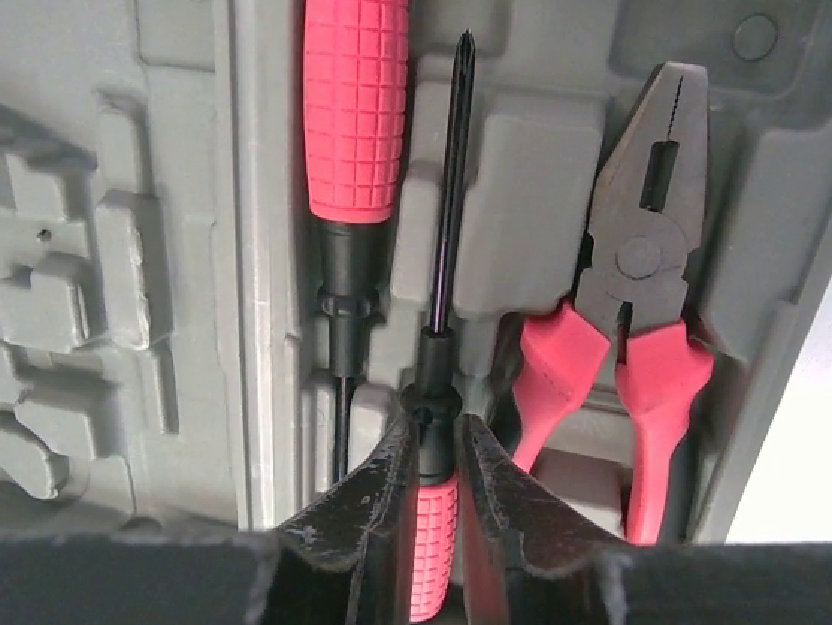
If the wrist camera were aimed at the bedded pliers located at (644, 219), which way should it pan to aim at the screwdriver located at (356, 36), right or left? left
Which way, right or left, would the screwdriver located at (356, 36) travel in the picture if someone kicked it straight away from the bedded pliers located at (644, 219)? left
